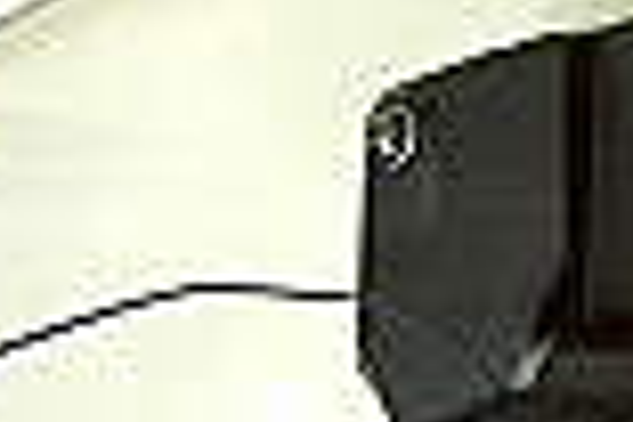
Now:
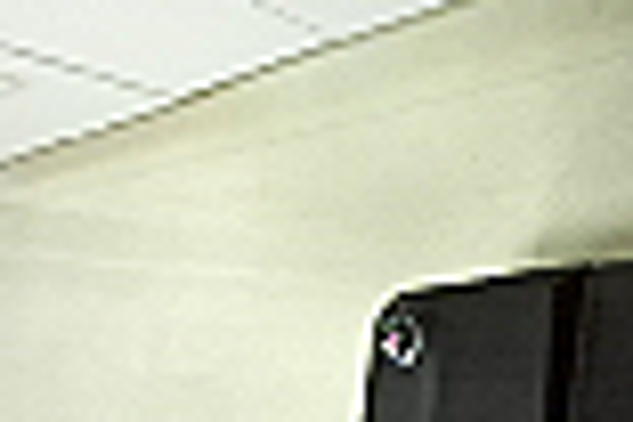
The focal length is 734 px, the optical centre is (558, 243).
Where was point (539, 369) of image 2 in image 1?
[555, 134]
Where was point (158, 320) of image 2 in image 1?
[132, 200]
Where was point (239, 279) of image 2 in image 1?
[212, 144]
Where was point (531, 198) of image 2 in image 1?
[521, 5]
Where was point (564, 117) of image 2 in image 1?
out of view
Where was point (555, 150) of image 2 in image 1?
out of view
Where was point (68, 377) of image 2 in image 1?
[49, 272]
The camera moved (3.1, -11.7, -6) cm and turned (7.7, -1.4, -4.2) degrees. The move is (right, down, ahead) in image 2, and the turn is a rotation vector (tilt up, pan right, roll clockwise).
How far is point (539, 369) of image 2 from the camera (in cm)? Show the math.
Match in image 1: (555, 134)
Lens distortion: small
With the camera's turn undone = (555, 134) rotated by (-7.7, 1.4, 4.2) degrees = (577, 234)
Shift in y = 234 − 369 = -135 px
Pixels from centre = 234 − 243 = -9 px
Depth = (focal length × move down − pixels from centre × move ahead) / shift = (734 × (-11.7) − (-9) × (-6)) / (-135) = (-8587.8 − 54) / (-135) = -8641.8 / (-135) = 64.0 cm
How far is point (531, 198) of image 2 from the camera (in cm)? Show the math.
Match in image 1: (521, 5)
Lens distortion: small
With the camera's turn undone = (521, 5) rotated by (-7.7, 1.4, 4.2) degrees = (553, 109)
Shift in y = 109 − 198 = -89 px
Pixels from centre = 109 − 243 = -134 px
Depth = (focal length × move down − pixels from centre × move ahead) / shift = (734 × (-11.7) − (-134) × (-6)) / (-89) = (-8587.8 − 804) / (-89) = -9391.8 / (-89) = 105.5 cm
